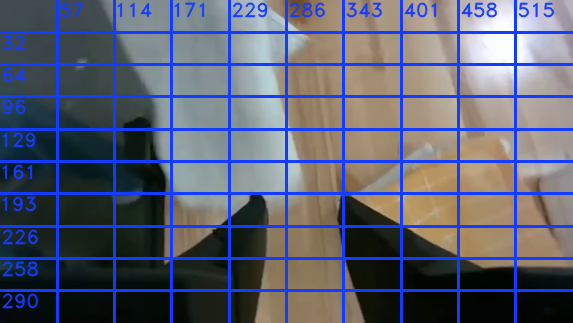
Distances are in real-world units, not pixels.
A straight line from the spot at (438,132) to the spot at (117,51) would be 0.43 meters long.
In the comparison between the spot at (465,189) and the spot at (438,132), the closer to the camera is the spot at (465,189).
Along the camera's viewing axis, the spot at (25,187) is 0.33 meters out.
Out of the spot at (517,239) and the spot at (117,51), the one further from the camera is the spot at (117,51).
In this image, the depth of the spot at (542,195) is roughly 0.36 meters.
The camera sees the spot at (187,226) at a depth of 0.33 meters.
